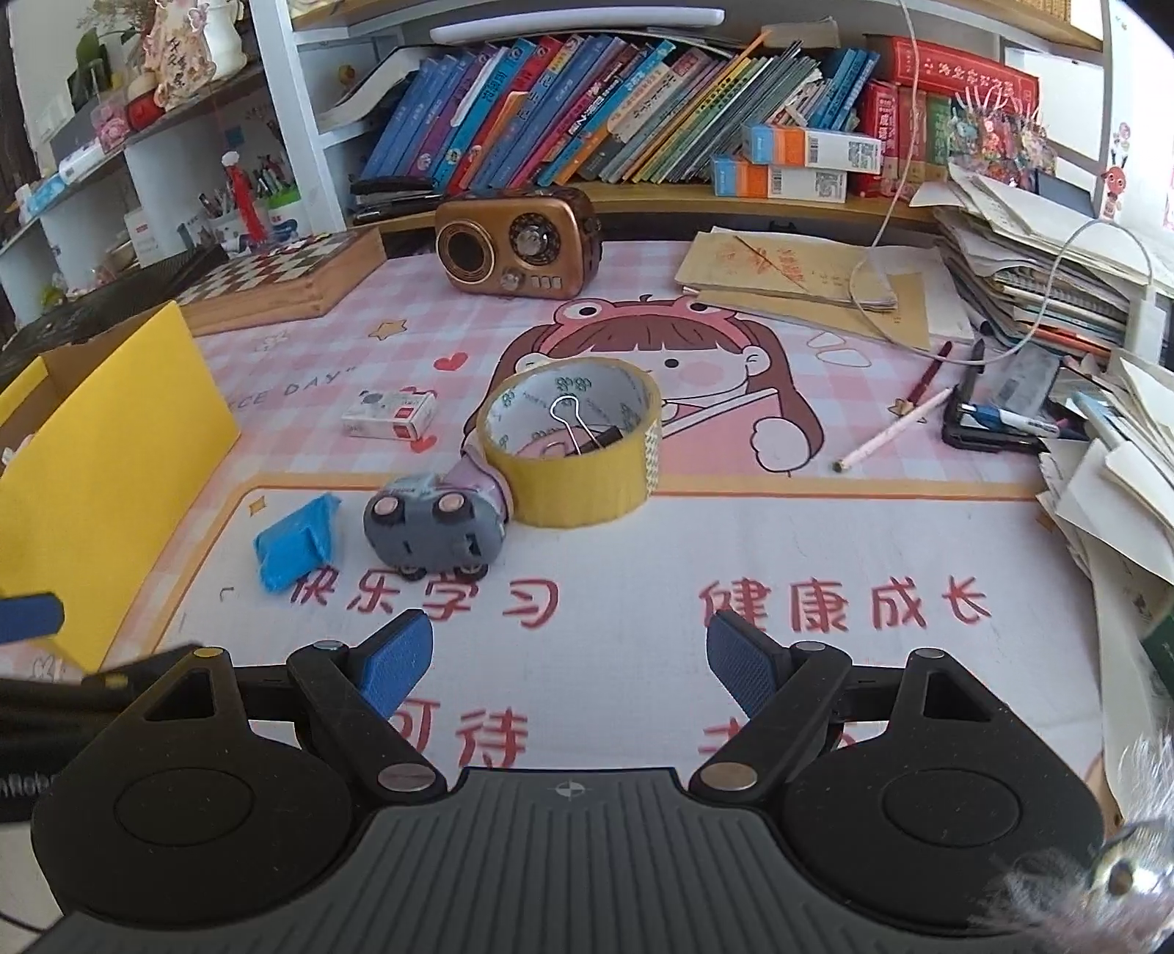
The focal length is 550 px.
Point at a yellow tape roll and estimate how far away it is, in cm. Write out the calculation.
Pixel: (605, 485)
Edges: (493, 466), (660, 419)
Span in pixels = √((660 − 493)² + (466 − 419)²) = 173 px
Physical span ≈ 7.6 cm
Distance = focal length × physical span ÷ span in pixels = 550 × 7.6 ÷ 173 = 24.2 cm
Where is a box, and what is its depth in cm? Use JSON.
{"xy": [764, 144], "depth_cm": 43.8}
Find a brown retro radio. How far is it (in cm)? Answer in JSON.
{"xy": [532, 243], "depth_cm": 39.2}
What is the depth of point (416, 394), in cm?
32.8
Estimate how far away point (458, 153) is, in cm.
55.9
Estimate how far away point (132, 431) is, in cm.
25.2
